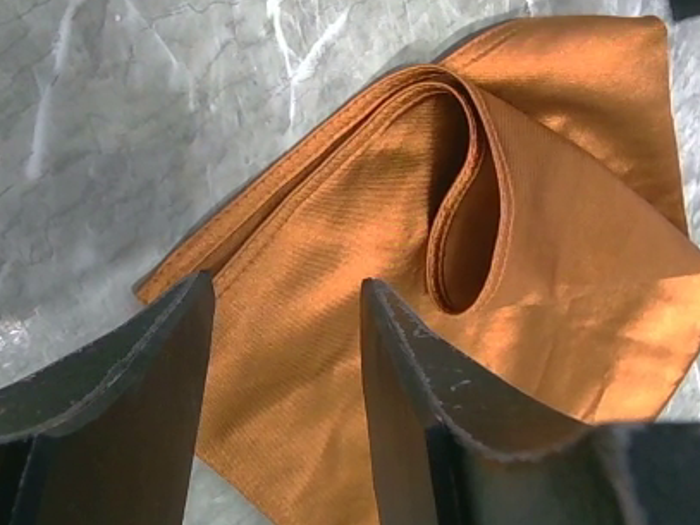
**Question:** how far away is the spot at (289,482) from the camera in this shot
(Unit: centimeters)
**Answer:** Roughly 24.3 centimeters

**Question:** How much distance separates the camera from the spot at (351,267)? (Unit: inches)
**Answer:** Roughly 9.3 inches

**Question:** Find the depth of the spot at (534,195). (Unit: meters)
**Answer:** Roughly 0.239 meters

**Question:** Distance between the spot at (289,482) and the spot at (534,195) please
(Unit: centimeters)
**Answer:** Roughly 13.3 centimeters

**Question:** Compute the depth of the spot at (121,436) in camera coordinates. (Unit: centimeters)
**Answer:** Roughly 8.3 centimeters

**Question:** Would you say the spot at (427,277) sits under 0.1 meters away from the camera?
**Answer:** No

